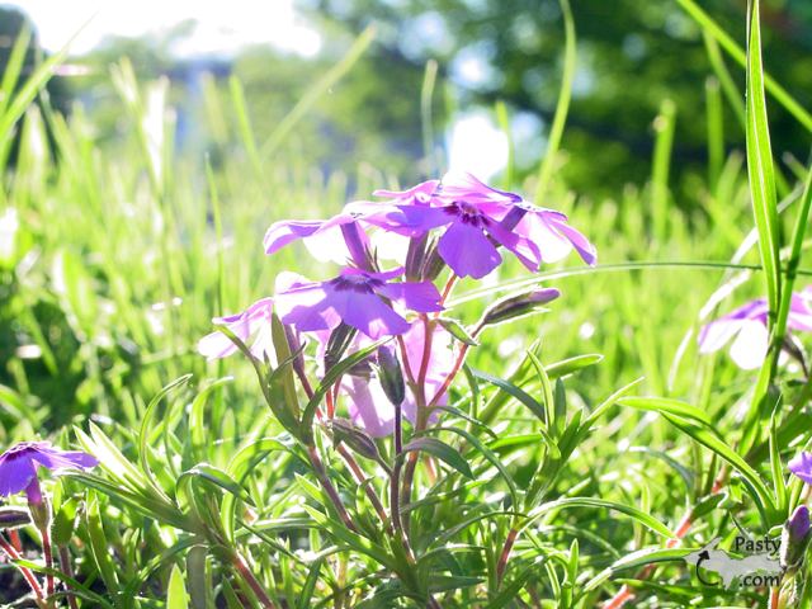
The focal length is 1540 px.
Now determine: the point at (126, 481) or the point at (751, 354), which is farther from the camera?
Answer:
the point at (751, 354)
What distance is the reddish stem @ (330, 487) from the camera at?
Answer:
0.192 metres
Tell me the distance between the camera and the green leaf @ (600, 504).
Answer:
0.193 metres
